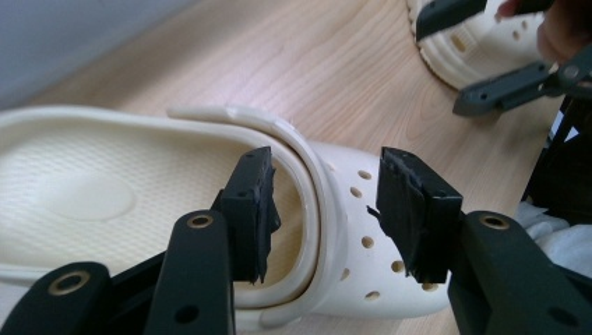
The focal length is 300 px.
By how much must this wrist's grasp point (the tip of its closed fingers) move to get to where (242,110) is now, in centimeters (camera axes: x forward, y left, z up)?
(1.9, 3.3, 2.6)

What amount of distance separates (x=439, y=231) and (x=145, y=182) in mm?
148

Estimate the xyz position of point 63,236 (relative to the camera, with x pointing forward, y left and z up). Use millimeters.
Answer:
(148, 115, -34)

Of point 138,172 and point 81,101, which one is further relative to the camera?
point 81,101

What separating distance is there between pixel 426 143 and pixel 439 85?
69 millimetres

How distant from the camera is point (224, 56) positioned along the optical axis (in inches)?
8.96

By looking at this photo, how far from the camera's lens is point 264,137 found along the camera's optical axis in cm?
12.1

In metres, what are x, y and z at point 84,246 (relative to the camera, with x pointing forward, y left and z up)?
(0.152, 0.107, -0.040)

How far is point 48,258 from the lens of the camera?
0.14m

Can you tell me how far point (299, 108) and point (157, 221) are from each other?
13.0cm

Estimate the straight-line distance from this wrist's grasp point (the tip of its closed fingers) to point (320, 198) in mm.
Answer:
17

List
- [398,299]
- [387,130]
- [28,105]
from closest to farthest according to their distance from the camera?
[398,299]
[28,105]
[387,130]

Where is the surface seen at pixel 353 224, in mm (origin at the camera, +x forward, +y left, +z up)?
(145, -28, -27)

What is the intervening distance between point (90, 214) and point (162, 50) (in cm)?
12.1

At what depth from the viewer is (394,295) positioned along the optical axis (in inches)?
5.88

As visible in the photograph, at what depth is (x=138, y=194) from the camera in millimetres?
166

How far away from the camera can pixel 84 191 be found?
0.16 meters

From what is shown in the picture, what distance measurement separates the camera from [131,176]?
0.16 meters

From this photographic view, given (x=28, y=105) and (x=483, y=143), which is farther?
(x=483, y=143)

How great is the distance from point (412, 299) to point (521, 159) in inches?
9.56

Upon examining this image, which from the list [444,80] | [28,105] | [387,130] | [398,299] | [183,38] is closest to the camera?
[398,299]

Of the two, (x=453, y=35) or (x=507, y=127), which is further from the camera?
(x=507, y=127)

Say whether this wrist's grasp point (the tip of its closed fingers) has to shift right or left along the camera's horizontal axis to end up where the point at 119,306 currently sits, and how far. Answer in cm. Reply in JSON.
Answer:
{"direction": "left", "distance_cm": 4.6}

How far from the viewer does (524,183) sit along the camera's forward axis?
300 millimetres

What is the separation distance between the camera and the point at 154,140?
0.15m

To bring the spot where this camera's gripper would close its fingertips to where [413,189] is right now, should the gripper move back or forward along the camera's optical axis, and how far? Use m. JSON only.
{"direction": "back", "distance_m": 0.031}

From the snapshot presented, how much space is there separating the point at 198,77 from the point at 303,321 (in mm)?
181
